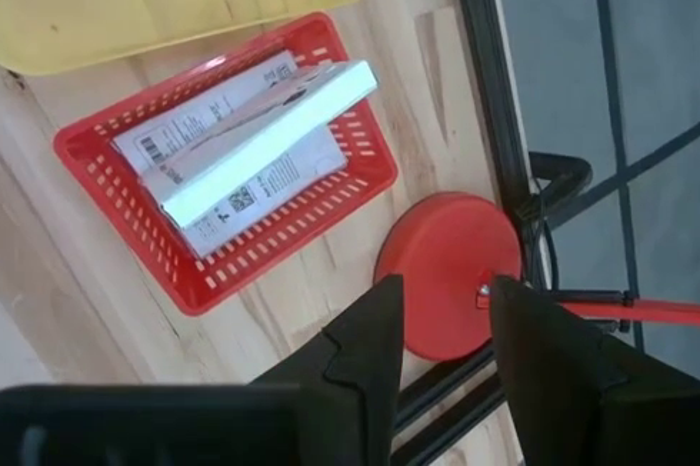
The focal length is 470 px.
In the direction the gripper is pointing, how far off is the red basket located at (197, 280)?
The red basket located at (197, 280): 14.3cm.
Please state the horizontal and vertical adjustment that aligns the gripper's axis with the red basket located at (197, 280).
It's 13.2cm to the left and 7.6cm down in the gripper's frame.
